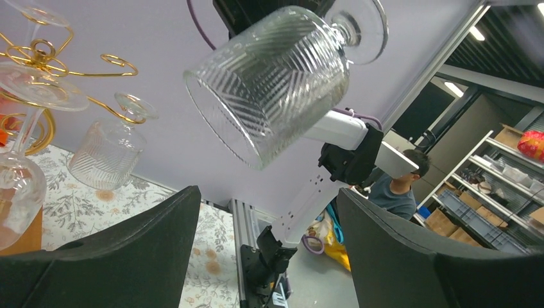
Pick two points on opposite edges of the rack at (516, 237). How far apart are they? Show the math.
Real size ≈ 117.0 cm
Opposite edges: (473, 237), (526, 157)
Apparent size = √((526 − 473)² + (237 − 157)²) = 96 px
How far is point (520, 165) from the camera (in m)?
3.326
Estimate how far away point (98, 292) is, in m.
0.063
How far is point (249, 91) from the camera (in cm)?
14.0
